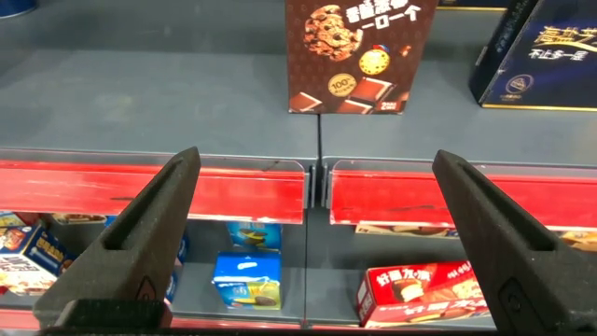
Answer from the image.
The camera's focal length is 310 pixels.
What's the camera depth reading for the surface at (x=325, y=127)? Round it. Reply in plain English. Somewhere near 24cm.
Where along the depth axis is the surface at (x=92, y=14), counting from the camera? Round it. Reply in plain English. Maybe 36cm.
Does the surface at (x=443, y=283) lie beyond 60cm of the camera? no
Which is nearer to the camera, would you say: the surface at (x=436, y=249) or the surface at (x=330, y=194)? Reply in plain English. The surface at (x=330, y=194) is in front.
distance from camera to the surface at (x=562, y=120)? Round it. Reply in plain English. 24cm.
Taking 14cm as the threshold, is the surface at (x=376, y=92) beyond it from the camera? yes
